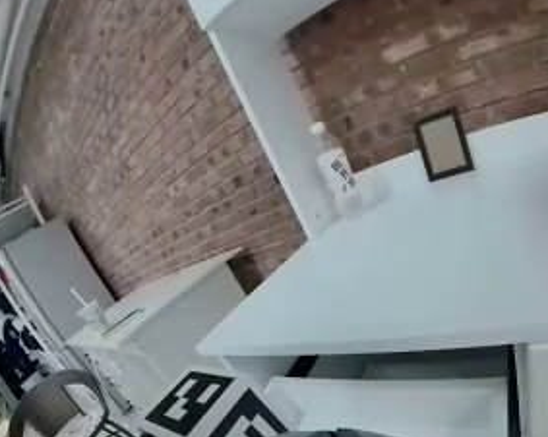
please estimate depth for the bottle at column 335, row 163 0.613m
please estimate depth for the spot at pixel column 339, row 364 0.513m
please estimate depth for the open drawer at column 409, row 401 0.260m
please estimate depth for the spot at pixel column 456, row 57 0.584m
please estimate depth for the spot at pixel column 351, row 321 0.247m
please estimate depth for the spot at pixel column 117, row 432 1.215m
